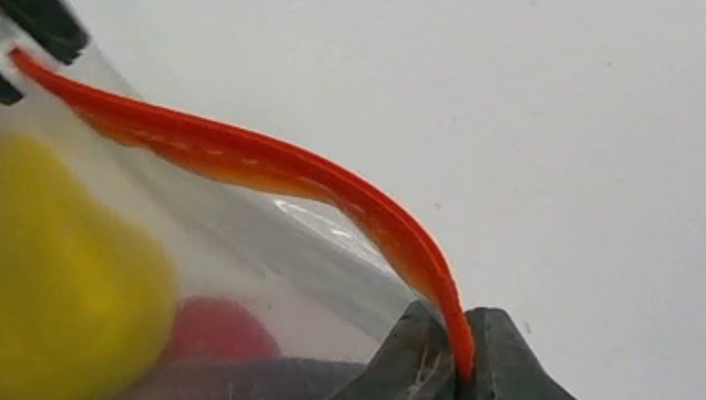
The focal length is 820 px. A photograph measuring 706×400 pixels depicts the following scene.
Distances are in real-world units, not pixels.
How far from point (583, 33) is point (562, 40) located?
0.02 meters

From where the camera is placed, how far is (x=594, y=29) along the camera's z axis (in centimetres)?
56.9

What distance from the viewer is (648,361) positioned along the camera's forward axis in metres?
0.41

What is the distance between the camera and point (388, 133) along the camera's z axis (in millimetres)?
501

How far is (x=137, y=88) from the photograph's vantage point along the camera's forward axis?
51.8 centimetres

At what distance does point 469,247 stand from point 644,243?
104mm

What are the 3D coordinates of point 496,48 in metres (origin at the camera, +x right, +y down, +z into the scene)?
(0.099, -0.103, 0.551)

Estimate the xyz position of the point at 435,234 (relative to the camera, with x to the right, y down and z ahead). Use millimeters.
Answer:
(48, 19, 456)

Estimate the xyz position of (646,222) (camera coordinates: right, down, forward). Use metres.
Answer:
(0.174, 0.013, 0.466)

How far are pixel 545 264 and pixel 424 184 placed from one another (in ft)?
0.28

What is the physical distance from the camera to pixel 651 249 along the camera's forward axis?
0.46 m

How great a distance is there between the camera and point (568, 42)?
558mm

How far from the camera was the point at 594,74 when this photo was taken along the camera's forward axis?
1.772ft

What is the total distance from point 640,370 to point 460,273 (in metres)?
0.11

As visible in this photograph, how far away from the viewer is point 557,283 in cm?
43.9

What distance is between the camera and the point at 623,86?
534 millimetres
